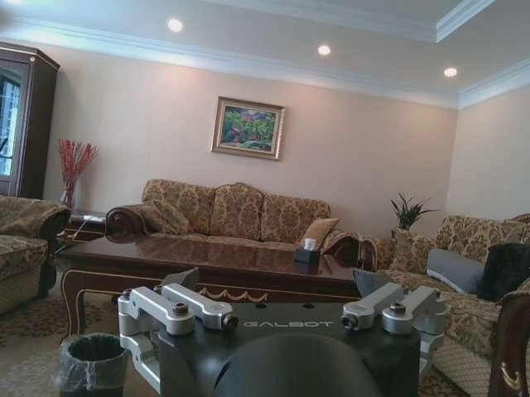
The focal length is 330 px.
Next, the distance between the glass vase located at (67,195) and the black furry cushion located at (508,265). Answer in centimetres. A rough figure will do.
387
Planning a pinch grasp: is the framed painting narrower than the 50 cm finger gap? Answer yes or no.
No
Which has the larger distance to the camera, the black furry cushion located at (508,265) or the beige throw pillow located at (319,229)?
beige throw pillow
